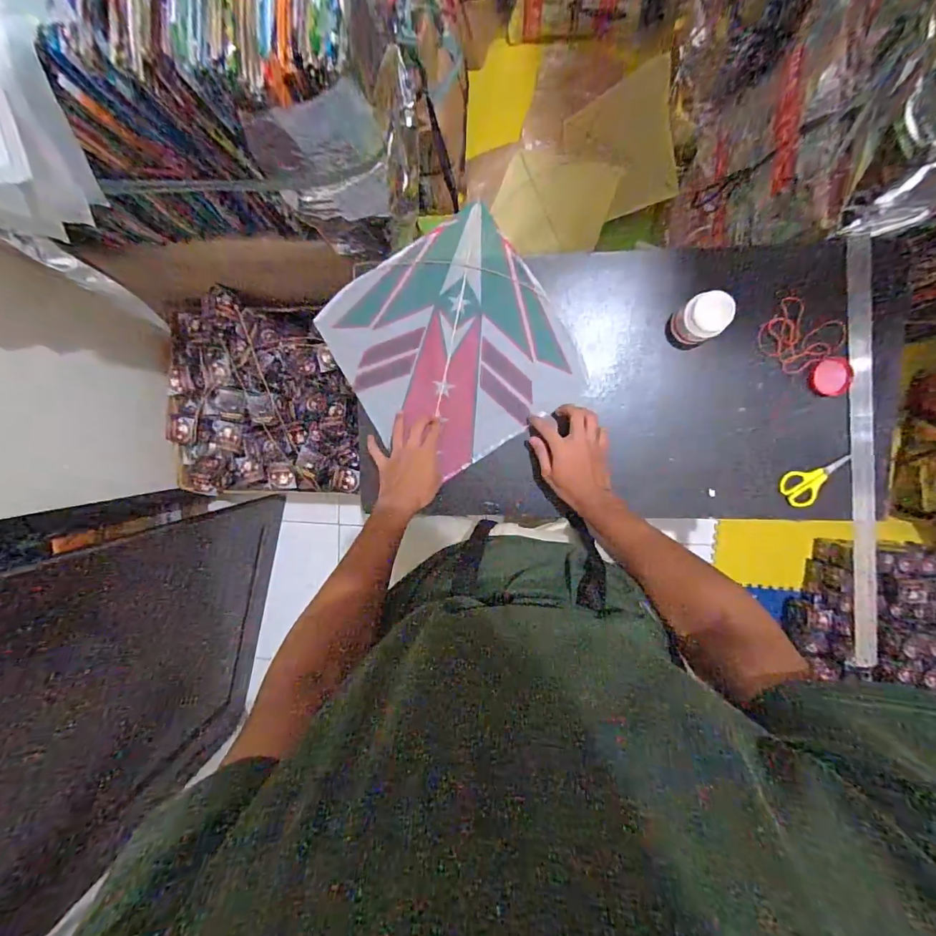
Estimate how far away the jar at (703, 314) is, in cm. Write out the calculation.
Endpoints: (676, 341), (730, 294)
True span ~ 9.9 cm
Span in the image = sqrt((730 - 676)**2 + (341 - 294)**2) = 72 px
Focal length ~ 440 px
Distance = focal length * true span / span in the image = 440 * 9.9 / 72 = 60.5 cm
